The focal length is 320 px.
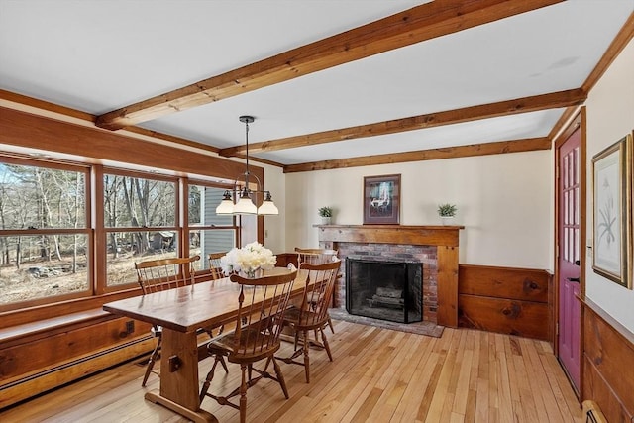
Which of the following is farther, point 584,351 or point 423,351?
point 423,351

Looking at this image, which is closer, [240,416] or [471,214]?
[240,416]

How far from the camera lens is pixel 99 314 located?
9.81ft

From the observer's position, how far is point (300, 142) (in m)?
3.74

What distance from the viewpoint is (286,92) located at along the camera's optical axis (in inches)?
97.2

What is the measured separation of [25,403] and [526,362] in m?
4.39

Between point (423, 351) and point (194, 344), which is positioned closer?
point (194, 344)

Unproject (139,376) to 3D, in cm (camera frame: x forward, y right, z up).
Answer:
(288, -161, -150)

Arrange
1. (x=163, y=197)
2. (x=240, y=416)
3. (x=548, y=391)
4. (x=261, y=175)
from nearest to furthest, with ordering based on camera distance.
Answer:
(x=240, y=416), (x=548, y=391), (x=163, y=197), (x=261, y=175)

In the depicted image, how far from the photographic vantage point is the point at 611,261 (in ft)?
5.91

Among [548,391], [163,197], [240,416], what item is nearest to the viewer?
[240,416]

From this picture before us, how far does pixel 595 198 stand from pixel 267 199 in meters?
2.52

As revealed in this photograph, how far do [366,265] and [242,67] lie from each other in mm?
3502

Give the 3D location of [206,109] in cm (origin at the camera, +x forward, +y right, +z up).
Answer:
(285, -99, 91)

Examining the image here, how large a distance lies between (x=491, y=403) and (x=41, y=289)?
156 inches

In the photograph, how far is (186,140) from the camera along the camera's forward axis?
3.85 metres

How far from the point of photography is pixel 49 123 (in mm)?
2635

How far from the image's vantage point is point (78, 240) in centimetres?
317

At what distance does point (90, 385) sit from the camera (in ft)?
8.93

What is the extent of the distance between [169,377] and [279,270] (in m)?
1.53

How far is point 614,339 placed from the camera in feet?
5.70

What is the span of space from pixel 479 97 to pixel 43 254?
4061mm

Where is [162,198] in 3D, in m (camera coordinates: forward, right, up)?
(3.99, -1.93, 0.16)
